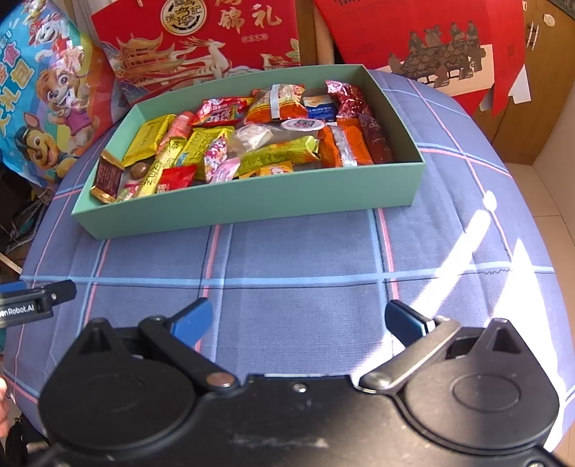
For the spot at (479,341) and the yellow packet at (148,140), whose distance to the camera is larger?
yellow packet at (148,140)

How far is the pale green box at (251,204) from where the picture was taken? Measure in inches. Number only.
9

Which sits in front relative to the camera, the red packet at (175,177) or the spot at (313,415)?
spot at (313,415)

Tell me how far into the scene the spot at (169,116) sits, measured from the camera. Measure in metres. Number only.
0.36

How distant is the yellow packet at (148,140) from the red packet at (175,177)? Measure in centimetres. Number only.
12

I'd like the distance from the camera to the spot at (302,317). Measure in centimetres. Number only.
21

